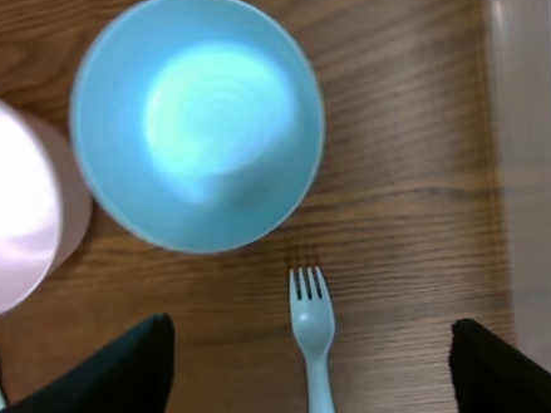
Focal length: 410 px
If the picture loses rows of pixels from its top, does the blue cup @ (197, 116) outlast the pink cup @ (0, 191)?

no

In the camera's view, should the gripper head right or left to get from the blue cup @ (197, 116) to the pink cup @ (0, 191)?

left

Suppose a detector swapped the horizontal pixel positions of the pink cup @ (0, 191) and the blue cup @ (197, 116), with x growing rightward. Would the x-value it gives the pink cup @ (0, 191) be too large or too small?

too large

